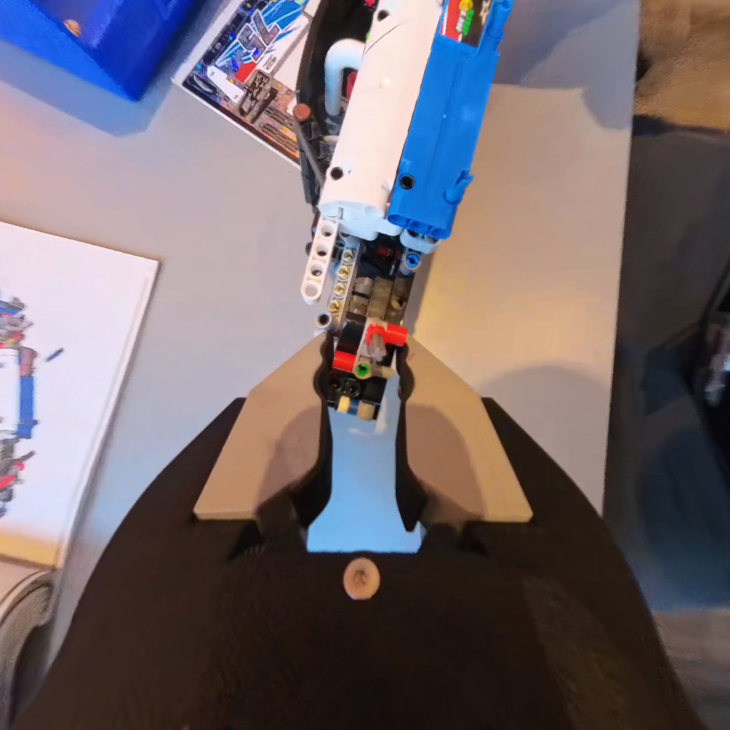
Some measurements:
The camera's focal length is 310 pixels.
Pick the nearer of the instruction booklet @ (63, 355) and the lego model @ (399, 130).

the lego model

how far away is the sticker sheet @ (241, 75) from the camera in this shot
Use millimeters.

about 244 mm

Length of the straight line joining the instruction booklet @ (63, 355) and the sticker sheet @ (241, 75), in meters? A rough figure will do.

about 0.26 m

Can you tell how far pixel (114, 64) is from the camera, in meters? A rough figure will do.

about 0.21 m

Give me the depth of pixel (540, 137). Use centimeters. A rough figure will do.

about 23 cm

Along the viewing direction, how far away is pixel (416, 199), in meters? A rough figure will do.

about 0.10 m

